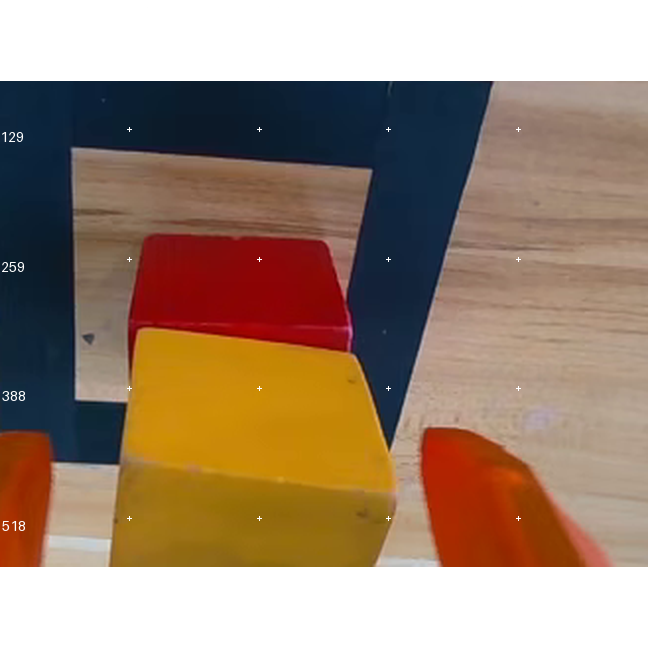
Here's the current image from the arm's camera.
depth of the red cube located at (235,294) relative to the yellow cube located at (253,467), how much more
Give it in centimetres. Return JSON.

{"answer_cm": 3.8}

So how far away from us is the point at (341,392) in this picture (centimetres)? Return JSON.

{"answer_cm": 12.7}

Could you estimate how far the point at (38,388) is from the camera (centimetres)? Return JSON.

{"answer_cm": 18.2}

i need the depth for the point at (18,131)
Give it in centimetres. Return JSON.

{"answer_cm": 15.4}

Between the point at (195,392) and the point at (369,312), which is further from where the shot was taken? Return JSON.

{"answer": "point at (369,312)"}

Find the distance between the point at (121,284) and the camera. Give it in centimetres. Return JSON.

{"answer_cm": 17.2}

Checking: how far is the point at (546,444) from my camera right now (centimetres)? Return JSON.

{"answer_cm": 20.8}

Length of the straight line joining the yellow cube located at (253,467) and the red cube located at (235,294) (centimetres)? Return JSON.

{"answer_cm": 4.7}

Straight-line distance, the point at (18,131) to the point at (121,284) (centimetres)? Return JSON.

{"answer_cm": 3.9}

